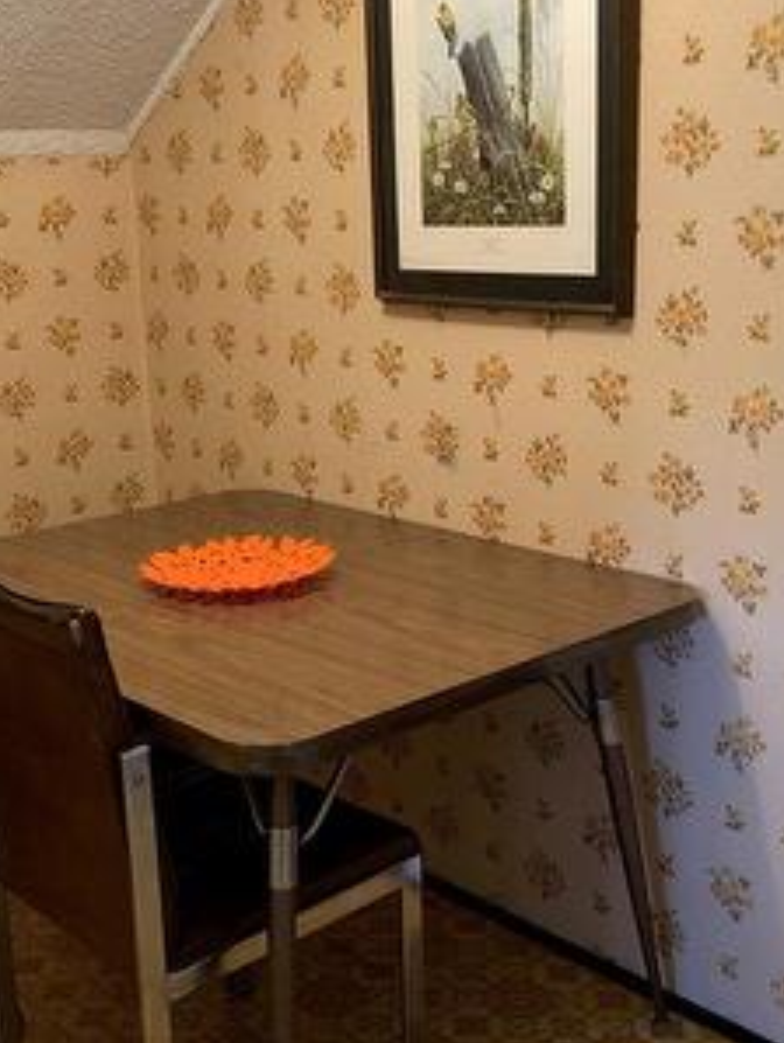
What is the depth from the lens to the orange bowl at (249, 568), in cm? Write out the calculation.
Edge pixels: (139, 571), (334, 559)
True span across the line of sight ≈ 31.3 cm
Apparent span = √((334 - 139)² + (571 - 559)²) = 195 px
Focal length ≈ 1410 px
Distance from the camera = focal length × true span / apparent span = 1410 × 31.3 / 195 = 226.3 cm
